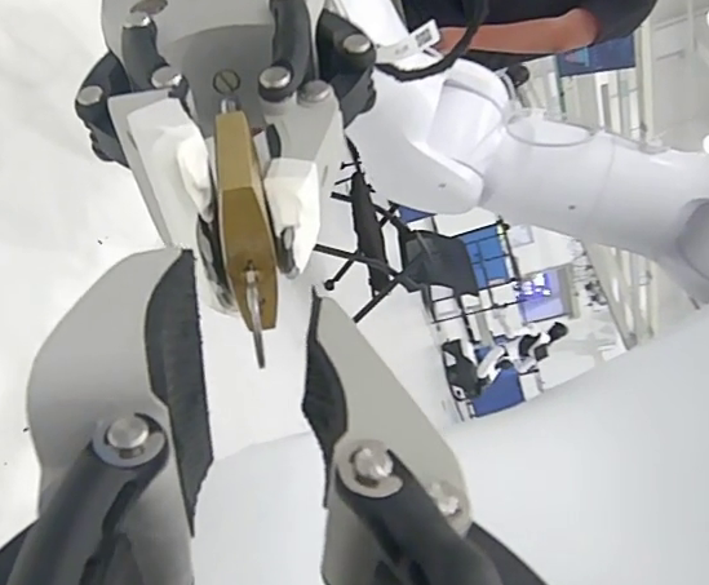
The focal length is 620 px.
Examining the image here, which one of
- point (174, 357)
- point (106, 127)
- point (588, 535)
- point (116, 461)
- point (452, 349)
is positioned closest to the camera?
point (116, 461)

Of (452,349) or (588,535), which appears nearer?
(588,535)

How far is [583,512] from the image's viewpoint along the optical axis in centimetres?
36.9

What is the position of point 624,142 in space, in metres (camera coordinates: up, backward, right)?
(0.122, -0.534, 0.219)

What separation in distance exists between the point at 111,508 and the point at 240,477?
403 millimetres

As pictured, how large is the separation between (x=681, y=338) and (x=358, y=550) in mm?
394

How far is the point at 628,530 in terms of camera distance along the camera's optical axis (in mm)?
354

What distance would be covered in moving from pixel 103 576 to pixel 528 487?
0.358m

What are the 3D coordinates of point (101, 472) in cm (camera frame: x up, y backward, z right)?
(-2.4, -7.9, -3.4)

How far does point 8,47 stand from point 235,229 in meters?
0.334

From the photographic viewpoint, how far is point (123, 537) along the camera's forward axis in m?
0.076

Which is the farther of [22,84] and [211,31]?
[22,84]

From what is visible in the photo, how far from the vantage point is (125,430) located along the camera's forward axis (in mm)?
82

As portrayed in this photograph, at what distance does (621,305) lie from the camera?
522.2 centimetres

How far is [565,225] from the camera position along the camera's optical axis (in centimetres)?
55.4

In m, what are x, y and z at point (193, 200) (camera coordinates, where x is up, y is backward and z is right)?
(0.022, -0.144, -0.038)

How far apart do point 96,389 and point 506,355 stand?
4.852m

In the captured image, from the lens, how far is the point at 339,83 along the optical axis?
180mm

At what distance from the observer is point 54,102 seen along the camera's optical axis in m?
0.402

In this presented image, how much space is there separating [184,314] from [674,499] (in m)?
0.336

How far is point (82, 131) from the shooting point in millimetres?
425

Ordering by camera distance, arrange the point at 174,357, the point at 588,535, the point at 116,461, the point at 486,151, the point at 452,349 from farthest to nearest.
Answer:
the point at 452,349, the point at 486,151, the point at 588,535, the point at 174,357, the point at 116,461

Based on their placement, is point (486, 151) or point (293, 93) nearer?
point (293, 93)
